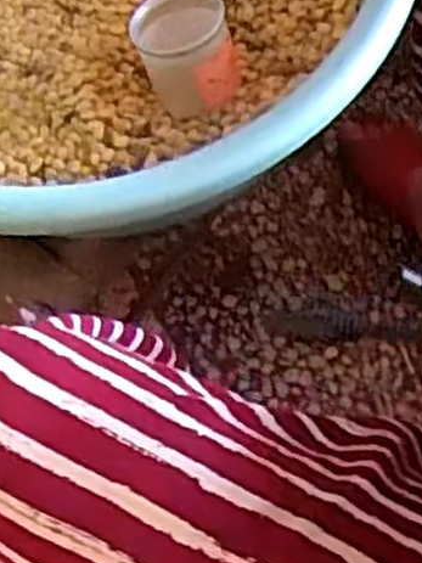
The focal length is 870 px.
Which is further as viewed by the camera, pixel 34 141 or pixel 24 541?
pixel 34 141

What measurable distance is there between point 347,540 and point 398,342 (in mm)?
521

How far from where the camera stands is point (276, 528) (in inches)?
13.65

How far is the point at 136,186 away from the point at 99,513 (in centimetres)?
14.7

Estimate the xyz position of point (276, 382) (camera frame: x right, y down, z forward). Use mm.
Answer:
(62, 94, 834)

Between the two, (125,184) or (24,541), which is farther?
(125,184)

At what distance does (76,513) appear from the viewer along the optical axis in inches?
13.31

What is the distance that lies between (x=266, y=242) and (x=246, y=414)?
0.519m

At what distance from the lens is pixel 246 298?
0.874 metres

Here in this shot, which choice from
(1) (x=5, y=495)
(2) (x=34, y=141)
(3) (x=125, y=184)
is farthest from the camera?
(2) (x=34, y=141)

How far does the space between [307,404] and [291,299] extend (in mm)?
105

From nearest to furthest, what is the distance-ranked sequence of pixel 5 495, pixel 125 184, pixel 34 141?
pixel 5 495
pixel 125 184
pixel 34 141

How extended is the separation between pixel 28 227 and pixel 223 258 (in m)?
0.493

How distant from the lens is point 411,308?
86.6 cm

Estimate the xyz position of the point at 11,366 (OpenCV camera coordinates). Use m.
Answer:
(-0.081, 0.034, 0.353)

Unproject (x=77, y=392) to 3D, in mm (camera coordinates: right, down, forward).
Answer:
(-54, 44, 351)

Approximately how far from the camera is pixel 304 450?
0.393 m

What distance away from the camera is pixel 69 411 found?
346 mm

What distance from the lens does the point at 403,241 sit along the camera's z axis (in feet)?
2.819

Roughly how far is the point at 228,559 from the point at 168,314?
1.747 feet

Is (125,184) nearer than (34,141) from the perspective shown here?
Yes

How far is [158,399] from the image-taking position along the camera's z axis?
14.18 inches

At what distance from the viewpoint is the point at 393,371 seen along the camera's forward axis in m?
0.852
